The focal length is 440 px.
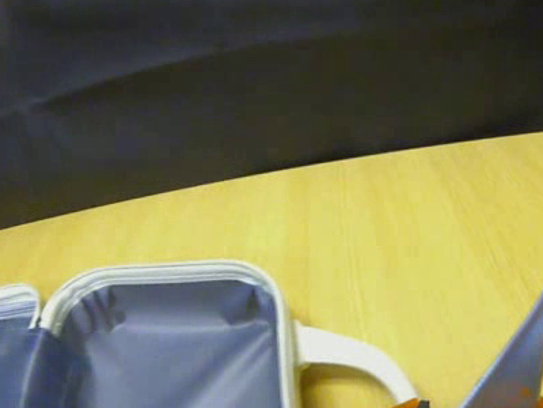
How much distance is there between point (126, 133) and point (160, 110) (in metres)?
0.06

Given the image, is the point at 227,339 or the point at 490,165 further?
the point at 490,165

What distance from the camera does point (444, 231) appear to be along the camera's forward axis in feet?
1.24

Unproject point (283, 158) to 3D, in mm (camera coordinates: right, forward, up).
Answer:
(13, 540, 63)

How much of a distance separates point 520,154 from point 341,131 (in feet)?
0.74

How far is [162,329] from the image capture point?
35.4 centimetres

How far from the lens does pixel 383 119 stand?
49.9 centimetres

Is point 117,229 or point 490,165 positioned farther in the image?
point 117,229

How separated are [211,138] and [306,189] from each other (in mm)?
139

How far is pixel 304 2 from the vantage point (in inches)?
16.47

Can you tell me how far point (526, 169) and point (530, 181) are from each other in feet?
0.10

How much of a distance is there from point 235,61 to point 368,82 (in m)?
0.16

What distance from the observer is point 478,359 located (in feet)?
0.83

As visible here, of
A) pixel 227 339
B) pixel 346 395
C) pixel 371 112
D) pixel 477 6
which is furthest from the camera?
pixel 371 112

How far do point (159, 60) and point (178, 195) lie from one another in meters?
0.19

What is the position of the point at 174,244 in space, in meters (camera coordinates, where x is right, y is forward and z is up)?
(-0.112, 0.478, -0.047)

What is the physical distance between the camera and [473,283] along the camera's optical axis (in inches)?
12.35

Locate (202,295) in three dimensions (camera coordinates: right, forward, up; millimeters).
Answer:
(-57, 327, -76)

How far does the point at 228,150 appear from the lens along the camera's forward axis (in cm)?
53.3

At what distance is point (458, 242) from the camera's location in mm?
360

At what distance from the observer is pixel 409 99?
1.572 feet

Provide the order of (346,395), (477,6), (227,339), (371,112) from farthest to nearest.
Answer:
(371,112) → (477,6) → (227,339) → (346,395)

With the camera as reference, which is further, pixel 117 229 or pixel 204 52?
pixel 117 229
